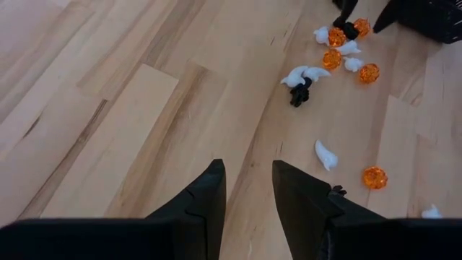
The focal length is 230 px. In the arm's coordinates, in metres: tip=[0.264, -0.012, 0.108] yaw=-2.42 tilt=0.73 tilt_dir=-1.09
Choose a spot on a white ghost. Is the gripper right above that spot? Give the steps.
White ghost: pixel (294, 79)
Spot straight below the gripper: (217, 195)
Error right in the picture ≈ 0.079 m
Error up in the picture ≈ 0.122 m
Picture right, in the arm's axes = (cos(yaw), sin(yaw)) = (cos(-2.42), sin(-2.42)) = (-0.751, -0.661)
Picture up, in the arm's axes = (-sin(yaw), cos(yaw)) = (0.661, -0.751)
Move = error right * picture right + error up * picture up = 0.079 * (-0.751, -0.661) + 0.122 * (0.661, -0.751) = (0.021, -0.144) m
Goal = tip + move = (0.264, -0.012) + (0.021, -0.144) = (0.285, -0.156) m
Distance to move = sqrt(0.021^2 + (-0.144)^2) = 0.146 m
Lined up (within 0.02 m)? 0.146 >= 0.02, so no
